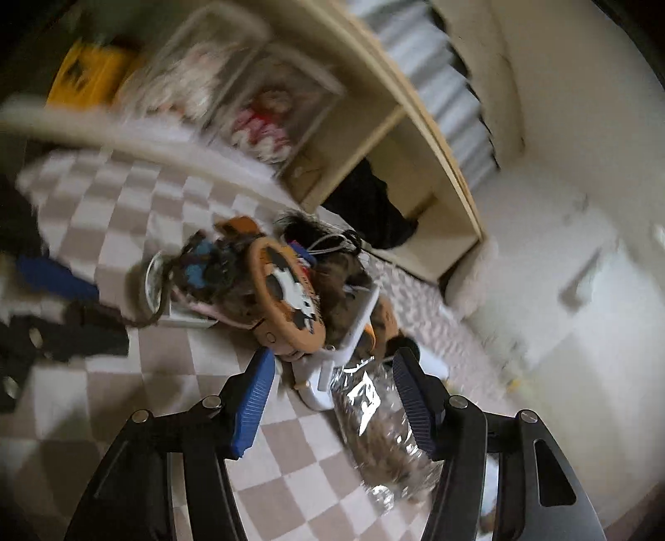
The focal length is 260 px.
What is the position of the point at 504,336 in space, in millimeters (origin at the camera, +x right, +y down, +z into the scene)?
(807, 236, 1012)

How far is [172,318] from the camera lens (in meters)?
0.14

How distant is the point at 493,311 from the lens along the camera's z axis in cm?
106.6

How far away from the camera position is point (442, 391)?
0.269 feet

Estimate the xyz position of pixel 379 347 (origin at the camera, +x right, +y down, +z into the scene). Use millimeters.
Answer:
(57, 76, 315)

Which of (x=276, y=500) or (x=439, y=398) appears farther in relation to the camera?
(x=276, y=500)

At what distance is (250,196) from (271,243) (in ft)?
0.61

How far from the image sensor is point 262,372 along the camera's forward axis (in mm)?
100

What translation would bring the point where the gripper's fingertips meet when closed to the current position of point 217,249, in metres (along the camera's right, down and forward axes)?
(-0.079, -0.062, 0.029)

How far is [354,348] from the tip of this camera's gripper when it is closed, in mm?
98

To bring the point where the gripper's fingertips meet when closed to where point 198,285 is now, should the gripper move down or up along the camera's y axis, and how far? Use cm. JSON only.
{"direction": "up", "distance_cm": 3.7}

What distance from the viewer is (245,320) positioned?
182 millimetres

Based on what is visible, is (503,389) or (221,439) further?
(503,389)

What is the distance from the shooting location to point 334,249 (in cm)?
34.6

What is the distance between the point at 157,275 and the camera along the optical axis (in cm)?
14.0

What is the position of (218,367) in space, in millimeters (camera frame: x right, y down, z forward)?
(-83, 58, 165)

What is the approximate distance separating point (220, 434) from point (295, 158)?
469 millimetres

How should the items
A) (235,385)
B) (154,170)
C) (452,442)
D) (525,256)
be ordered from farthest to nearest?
(525,256), (154,170), (235,385), (452,442)

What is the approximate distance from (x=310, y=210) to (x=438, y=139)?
0.29 meters

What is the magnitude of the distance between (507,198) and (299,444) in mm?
1419

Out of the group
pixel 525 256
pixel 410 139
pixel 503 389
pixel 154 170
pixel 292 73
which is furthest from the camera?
pixel 525 256

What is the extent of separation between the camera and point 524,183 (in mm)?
1001

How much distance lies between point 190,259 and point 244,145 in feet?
1.01

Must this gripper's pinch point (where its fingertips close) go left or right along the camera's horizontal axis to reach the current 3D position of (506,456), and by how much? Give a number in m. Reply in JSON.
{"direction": "right", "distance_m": 0.051}

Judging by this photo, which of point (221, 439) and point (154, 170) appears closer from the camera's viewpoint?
point (221, 439)

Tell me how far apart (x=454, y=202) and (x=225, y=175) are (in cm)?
69.6

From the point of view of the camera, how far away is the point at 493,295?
108.1 cm
